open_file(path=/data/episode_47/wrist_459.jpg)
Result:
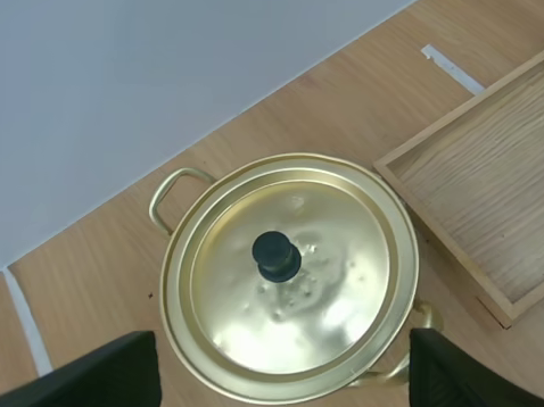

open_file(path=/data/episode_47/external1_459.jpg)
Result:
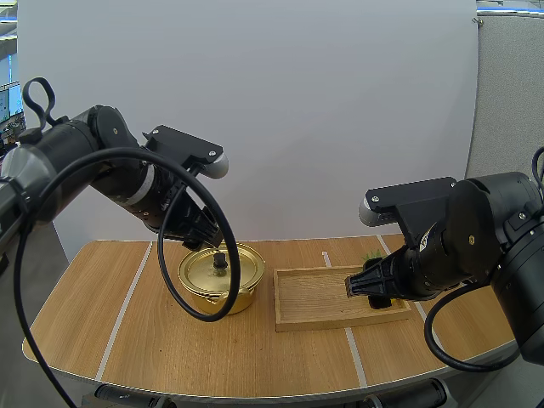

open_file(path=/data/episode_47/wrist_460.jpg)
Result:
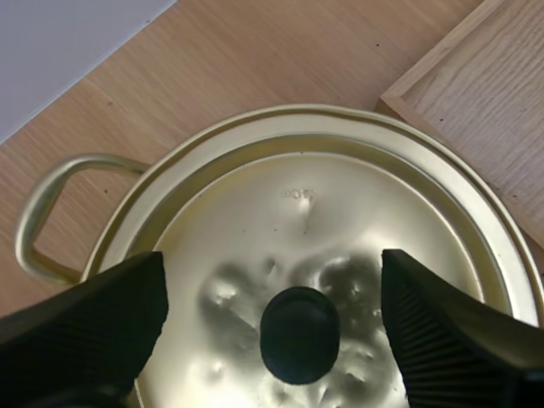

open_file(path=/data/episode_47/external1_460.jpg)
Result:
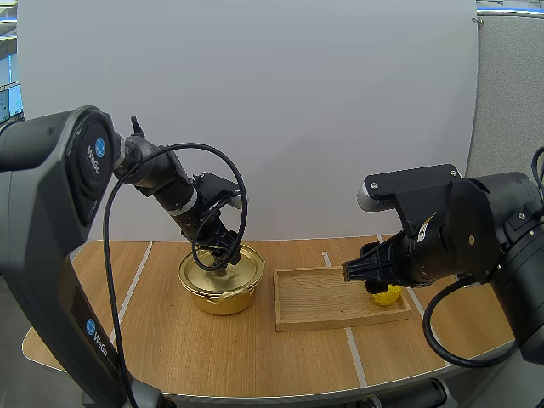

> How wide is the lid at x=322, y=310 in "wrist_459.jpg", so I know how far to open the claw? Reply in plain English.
I'd put it at 6.6 inches.
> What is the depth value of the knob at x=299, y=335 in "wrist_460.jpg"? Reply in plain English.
Somewhere near 4.3 inches.
